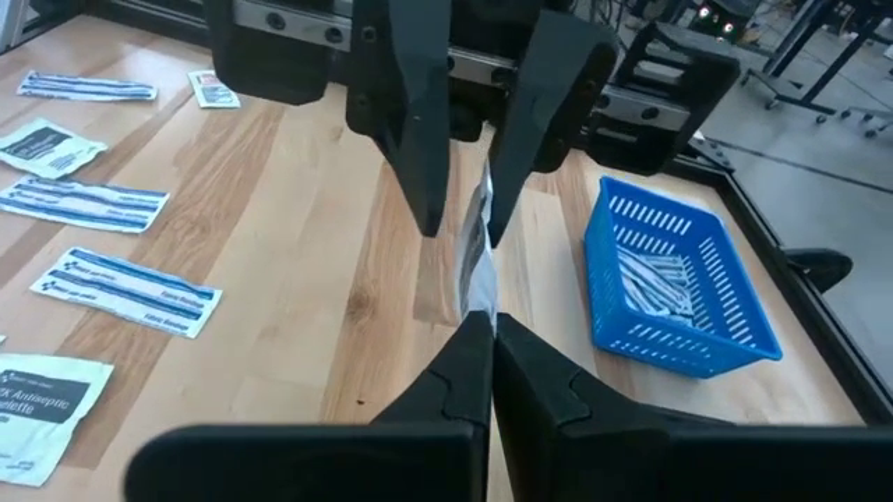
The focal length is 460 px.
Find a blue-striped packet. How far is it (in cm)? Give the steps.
Position in the image: (91, 279)
Endpoints: (51, 267), (210, 315)
Apparent span = sqrt((210 - 51)^2 + (315 - 267)^2) = 166 px
Real span ≈ 9.2 cm
Distance = focal length * real span / apparent span = 460 * 9.2 / 166 = 25.5 cm
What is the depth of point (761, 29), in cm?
459.7
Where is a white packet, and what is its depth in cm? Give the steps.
Position in the image: (50, 385)
Endpoints: (52, 471), (56, 357)
Apparent span = sqrt((56 - 52)^2 + (471 - 357)^2) = 114 px
Real span ≈ 5.5 cm
Distance = focal length * real span / apparent span = 460 * 5.5 / 114 = 22.2 cm
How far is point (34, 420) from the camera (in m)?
0.202
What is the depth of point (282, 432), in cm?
3.5
